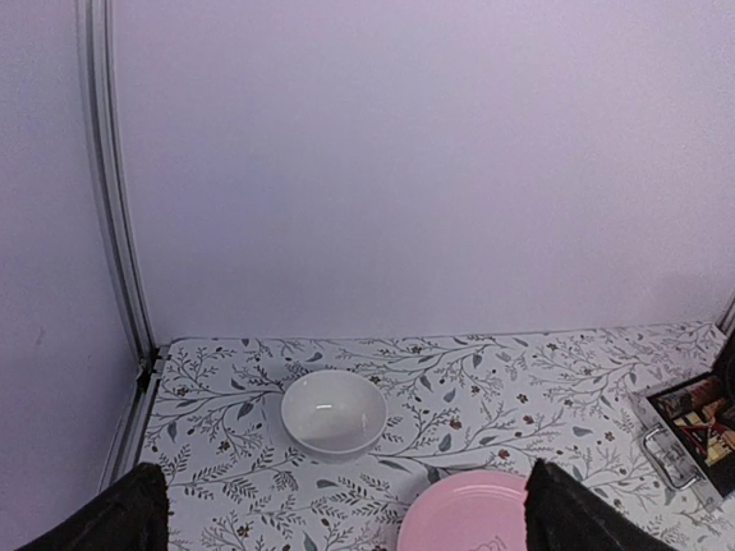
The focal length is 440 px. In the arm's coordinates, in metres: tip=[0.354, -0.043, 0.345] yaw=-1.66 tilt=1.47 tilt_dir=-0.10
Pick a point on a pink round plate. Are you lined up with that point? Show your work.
Pink round plate: pixel (464, 527)
Going straight down, the gripper lands: below the picture
Offset right in the picture ≈ 0.152 m
Offset up in the picture ≈ 0.141 m
Picture right, in the arm's axes = (cos(yaw), sin(yaw)) = (cos(-1.66), sin(-1.66)) = (-0.089, -0.996)
Picture up, in the arm's axes = (-sin(yaw), cos(yaw)) = (0.996, -0.089)
Move = offset right · picture right + offset up · picture up = 0.152 · (-0.089, -0.996) + 0.141 · (0.996, -0.089) = (0.127, -0.164) m
Goal = tip + move = (0.354, -0.043) + (0.127, -0.164) = (0.481, -0.207) m
Distance to move = √(0.127² + (-0.164)²) = 0.207 m
Lined up (within 0.02 m)? 0.207 ≥ 0.02, so no
